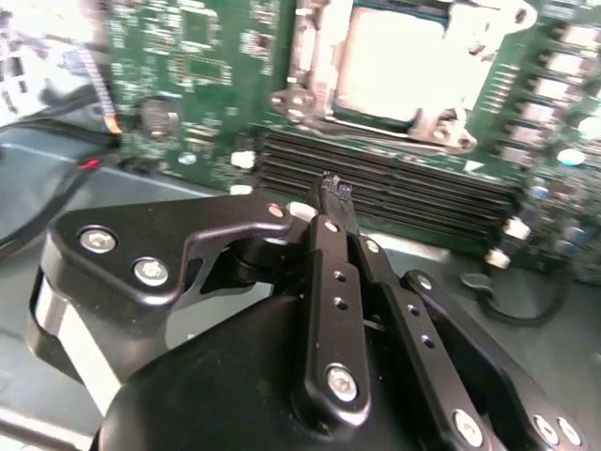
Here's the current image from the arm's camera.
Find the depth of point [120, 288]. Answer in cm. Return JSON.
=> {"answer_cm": 6.5}
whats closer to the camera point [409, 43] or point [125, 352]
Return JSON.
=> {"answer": "point [125, 352]"}
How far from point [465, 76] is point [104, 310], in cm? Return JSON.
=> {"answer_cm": 16.2}
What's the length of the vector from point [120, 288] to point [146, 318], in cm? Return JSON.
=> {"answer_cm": 0.8}
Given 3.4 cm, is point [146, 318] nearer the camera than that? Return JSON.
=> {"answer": false}
